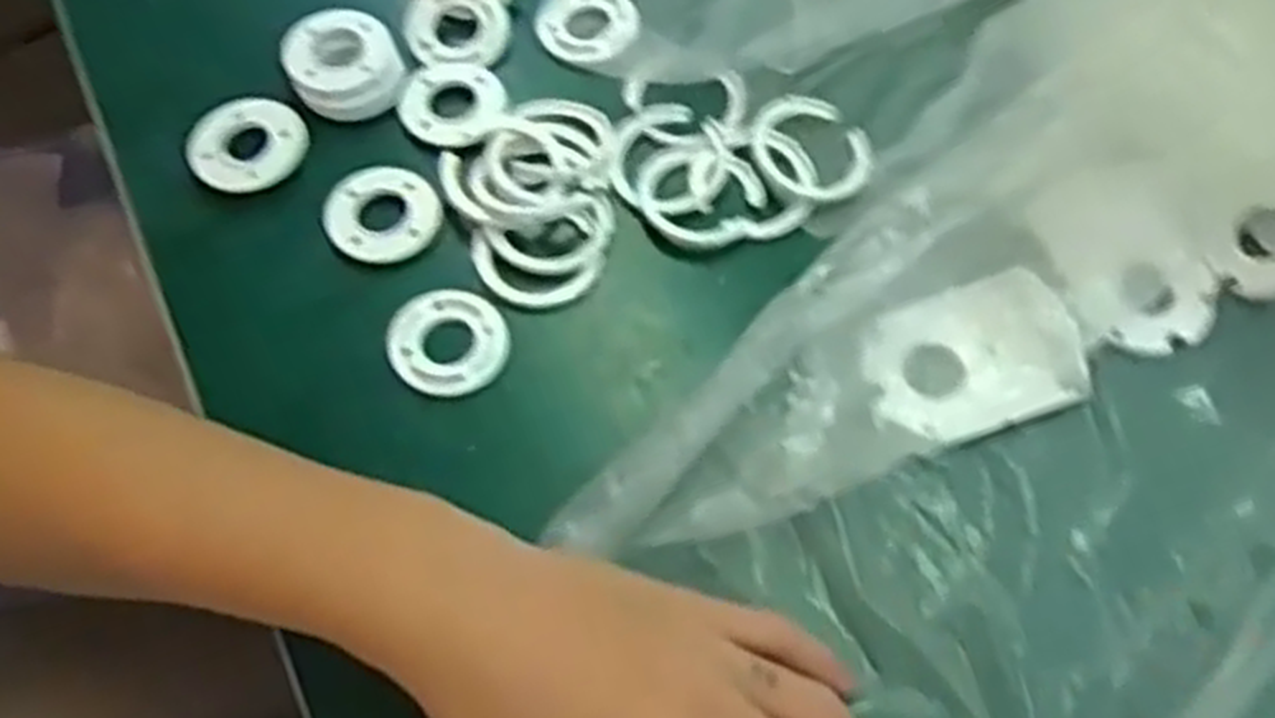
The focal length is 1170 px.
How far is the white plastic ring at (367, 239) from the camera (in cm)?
47.5
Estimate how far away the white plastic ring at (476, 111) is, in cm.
50.3
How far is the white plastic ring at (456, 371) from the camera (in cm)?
45.3
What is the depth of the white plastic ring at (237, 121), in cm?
48.6
